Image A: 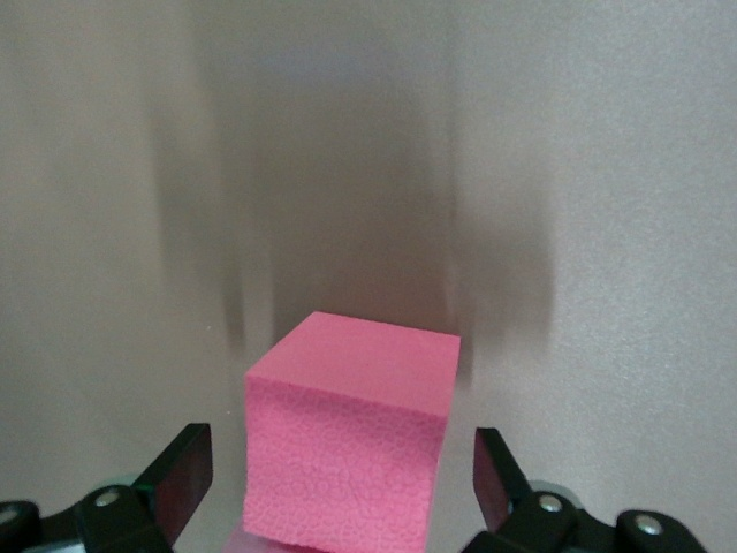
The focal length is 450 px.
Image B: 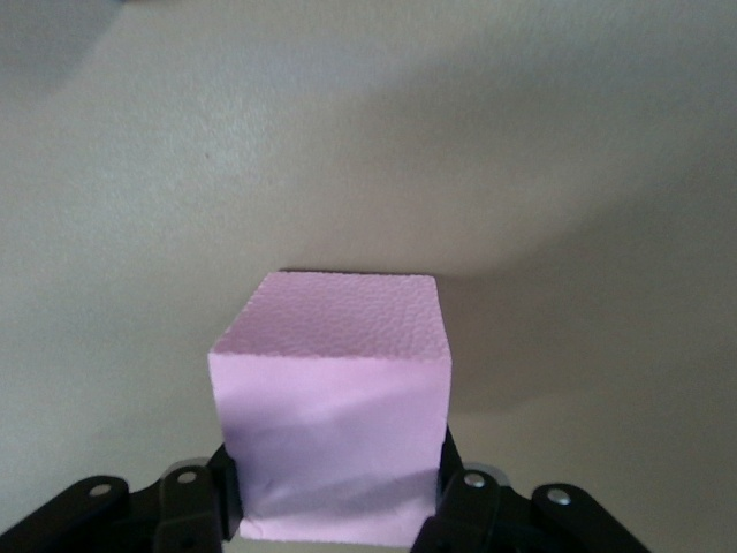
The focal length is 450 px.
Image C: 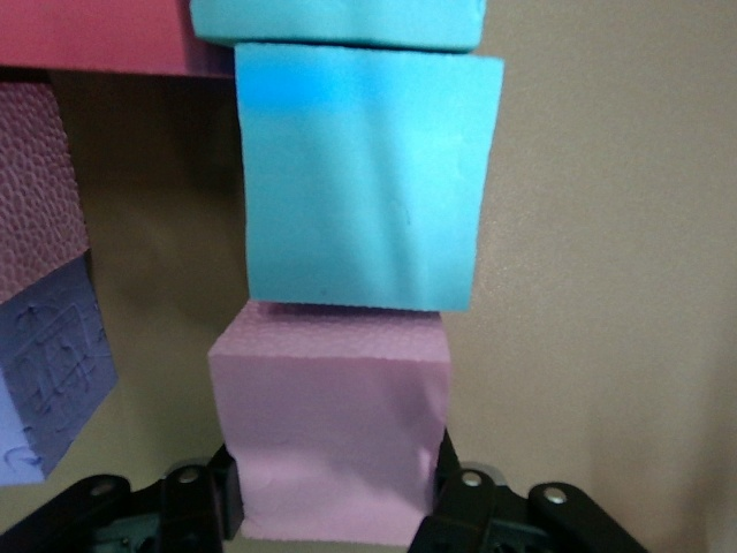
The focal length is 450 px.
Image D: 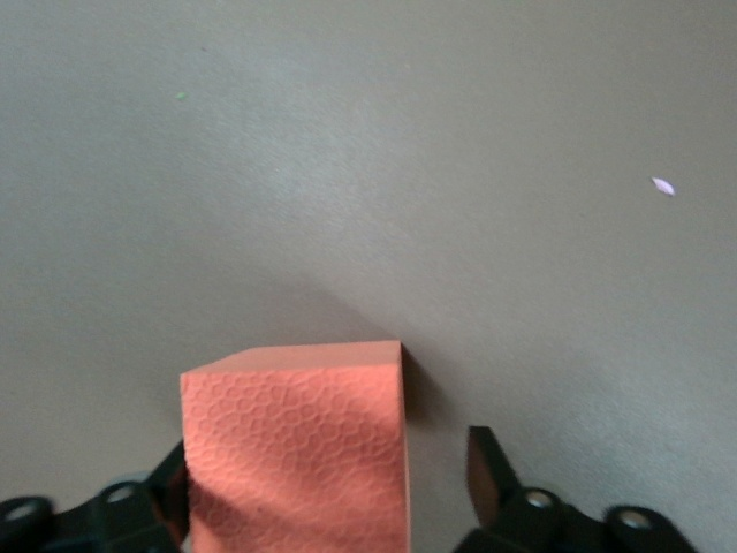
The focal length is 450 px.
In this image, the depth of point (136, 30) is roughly 7.3 in.
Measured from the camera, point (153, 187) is 7.3 in away.
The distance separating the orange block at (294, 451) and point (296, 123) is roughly 5.0 in.
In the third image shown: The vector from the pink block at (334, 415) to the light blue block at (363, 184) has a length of 2.3 in.
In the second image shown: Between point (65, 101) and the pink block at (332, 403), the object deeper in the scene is point (65, 101).
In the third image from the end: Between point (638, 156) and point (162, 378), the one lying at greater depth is point (162, 378).
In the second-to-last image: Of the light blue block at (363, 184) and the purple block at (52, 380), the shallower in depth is the light blue block.
